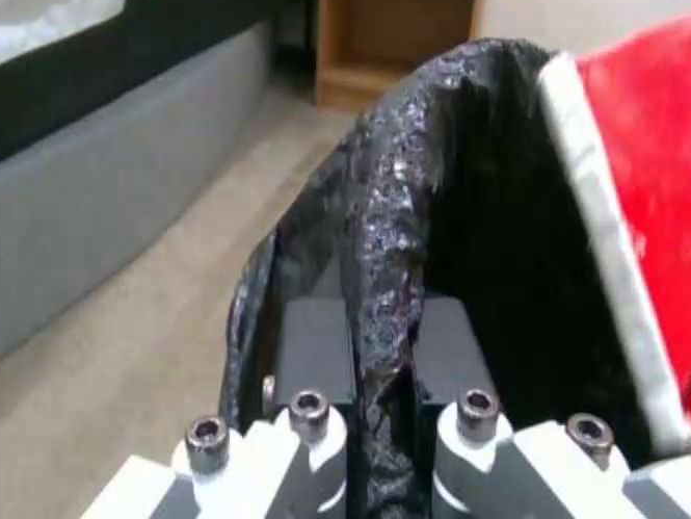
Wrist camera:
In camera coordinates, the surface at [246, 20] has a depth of 1.104 m.
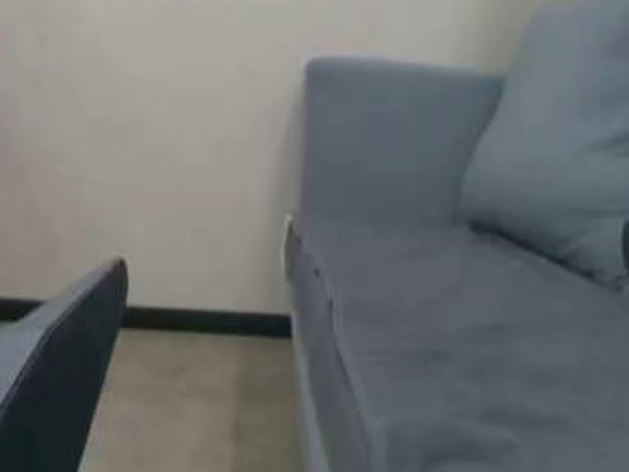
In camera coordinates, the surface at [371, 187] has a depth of 1.540 m.
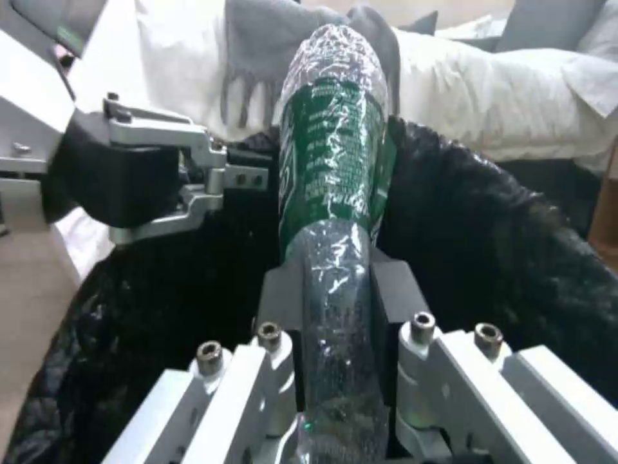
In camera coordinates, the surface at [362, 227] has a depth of 0.122 m.
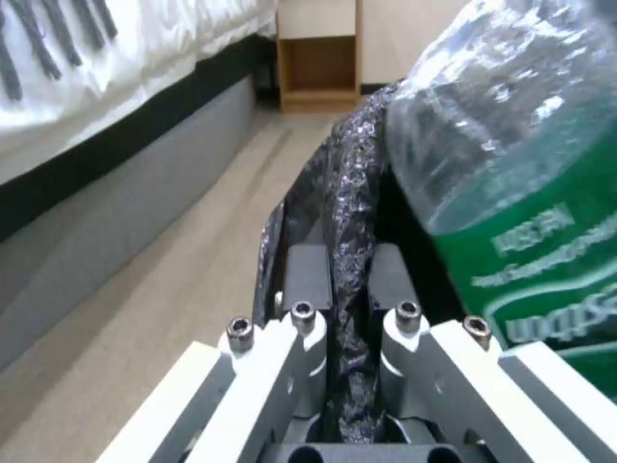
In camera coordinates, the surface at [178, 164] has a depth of 0.906 m.
